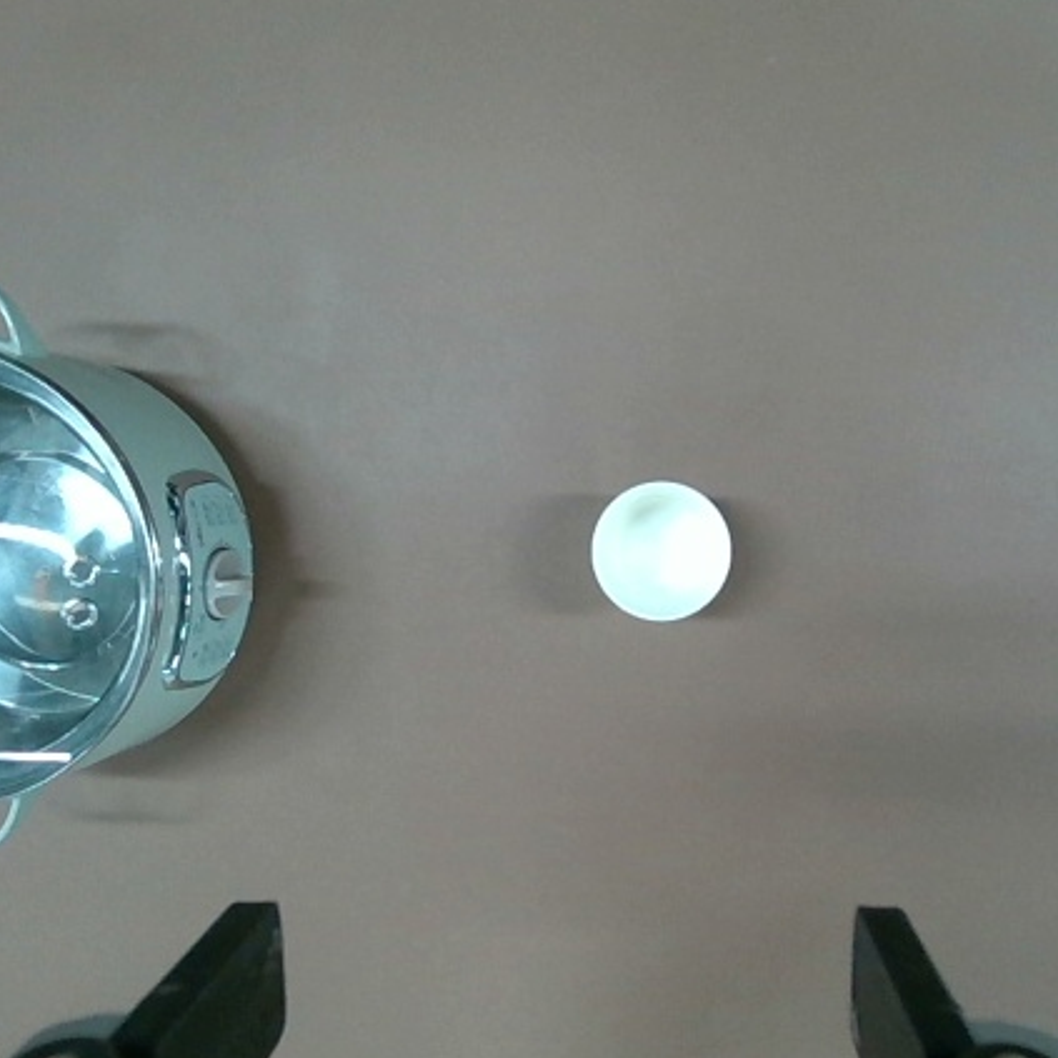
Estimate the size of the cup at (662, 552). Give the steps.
True size ≈ 7.7 cm
Edge pixels: (612, 502), (710, 600)
Size in pixels = √((710 − 612)² + (600 − 502)²) = 139 px
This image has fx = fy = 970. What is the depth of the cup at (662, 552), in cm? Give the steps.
Distance from the camera = focal length × true size ÷ size in pixels = 970 × 7.7 ÷ 139 = 53.7 cm
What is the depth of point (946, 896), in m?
0.641
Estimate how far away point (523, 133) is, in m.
0.595
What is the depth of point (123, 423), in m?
0.508
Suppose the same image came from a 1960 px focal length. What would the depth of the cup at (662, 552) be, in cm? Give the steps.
Distance from the camera = focal length × true size ÷ size in pixels = 1960 × 7.7 ÷ 139 = 108.6 cm
